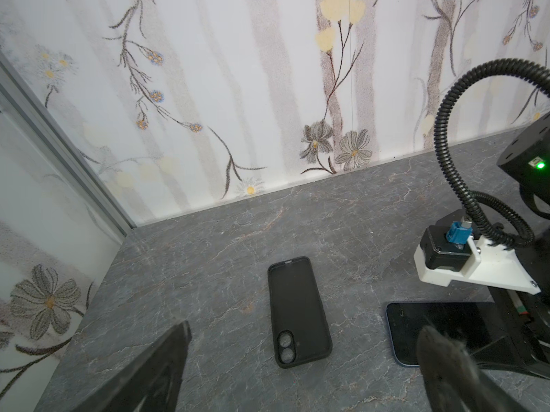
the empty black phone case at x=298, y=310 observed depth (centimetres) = 33.6
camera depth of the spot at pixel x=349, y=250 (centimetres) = 39.1
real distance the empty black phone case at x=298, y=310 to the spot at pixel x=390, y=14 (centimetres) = 54.7
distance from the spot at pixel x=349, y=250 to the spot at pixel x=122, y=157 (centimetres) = 50.8
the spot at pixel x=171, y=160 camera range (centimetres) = 55.3
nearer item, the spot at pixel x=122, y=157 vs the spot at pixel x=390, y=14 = spot at pixel x=390, y=14
